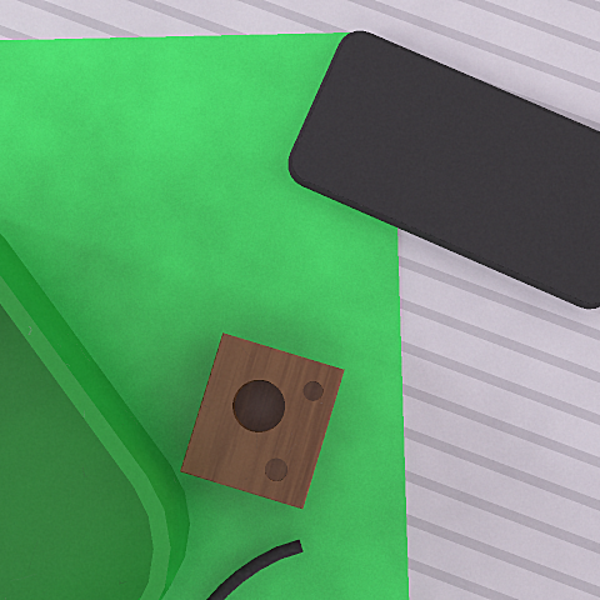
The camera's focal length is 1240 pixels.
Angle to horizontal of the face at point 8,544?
0°
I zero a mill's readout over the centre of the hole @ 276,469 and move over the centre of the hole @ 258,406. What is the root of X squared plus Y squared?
1 inch
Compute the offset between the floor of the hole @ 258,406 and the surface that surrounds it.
1 inch
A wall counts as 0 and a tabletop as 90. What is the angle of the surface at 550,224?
90°
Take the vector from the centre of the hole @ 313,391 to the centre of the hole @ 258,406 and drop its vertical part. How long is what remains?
1 inch
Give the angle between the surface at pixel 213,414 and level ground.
0°
